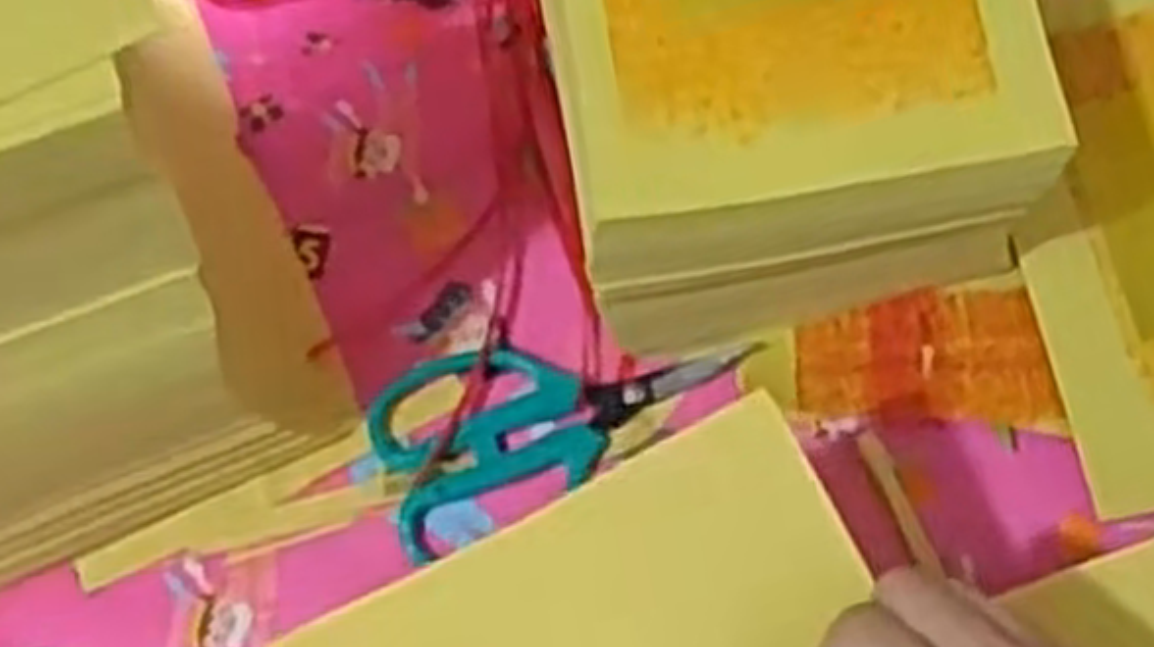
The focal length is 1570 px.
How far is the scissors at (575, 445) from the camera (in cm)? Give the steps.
Opposite edges: (396, 529), (746, 351)
Actual span across the line of sight ≈ 15.9 cm
Span in pixels = √((746 - 396)² + (529 - 351)²) = 393 px
Distance = focal length · actual span / span in pixels = 1570 · 15.9 / 393 = 63.5 cm
